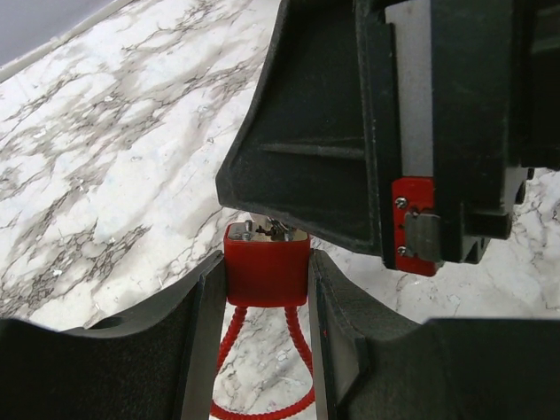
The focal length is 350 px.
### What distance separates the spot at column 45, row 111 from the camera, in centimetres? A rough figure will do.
The depth is 41 cm.

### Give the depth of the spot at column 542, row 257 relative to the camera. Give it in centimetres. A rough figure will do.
Looks like 25 cm.

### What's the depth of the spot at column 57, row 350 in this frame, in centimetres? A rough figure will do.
About 4 cm.

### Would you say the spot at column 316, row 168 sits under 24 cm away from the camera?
Yes

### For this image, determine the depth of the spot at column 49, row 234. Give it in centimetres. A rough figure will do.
Close to 33 cm.

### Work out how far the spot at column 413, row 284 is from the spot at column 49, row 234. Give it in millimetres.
Estimated: 330 mm.

